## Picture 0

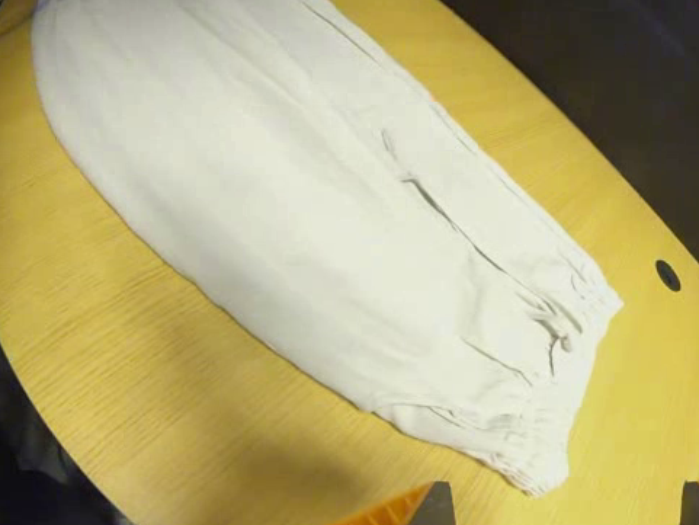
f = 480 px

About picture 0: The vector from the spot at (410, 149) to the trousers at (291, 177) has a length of 13.9cm.
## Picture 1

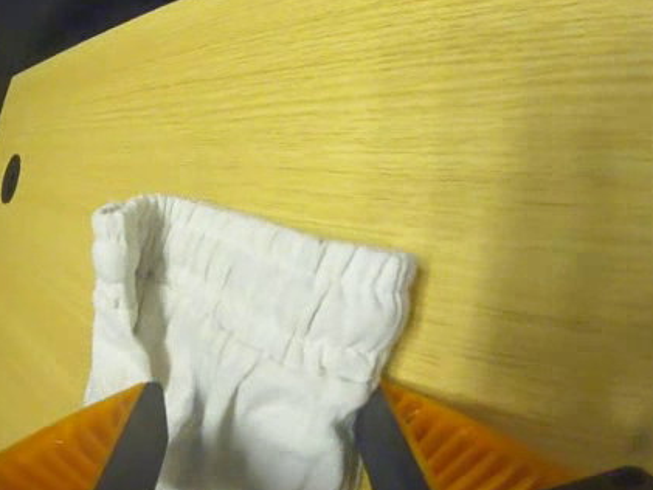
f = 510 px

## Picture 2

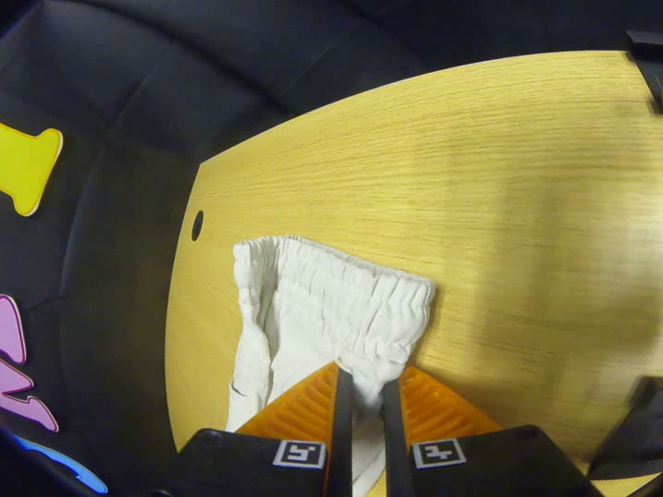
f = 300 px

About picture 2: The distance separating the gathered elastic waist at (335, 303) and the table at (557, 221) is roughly 11.9cm.
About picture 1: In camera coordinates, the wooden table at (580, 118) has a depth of 12.7cm.
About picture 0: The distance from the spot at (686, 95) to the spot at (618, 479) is 57.4cm.
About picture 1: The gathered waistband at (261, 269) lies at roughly 17.1cm from the camera.
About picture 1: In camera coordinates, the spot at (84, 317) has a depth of 28.3cm.
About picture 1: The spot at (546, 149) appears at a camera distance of 13.3cm.
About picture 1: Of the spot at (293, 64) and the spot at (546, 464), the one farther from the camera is the spot at (293, 64).
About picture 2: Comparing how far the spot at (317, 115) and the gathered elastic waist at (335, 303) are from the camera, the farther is the spot at (317, 115).
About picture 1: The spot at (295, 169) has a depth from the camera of 19.0cm.
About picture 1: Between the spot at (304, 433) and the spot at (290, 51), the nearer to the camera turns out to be the spot at (304, 433).
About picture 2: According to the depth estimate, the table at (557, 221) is 9.5cm from the camera.
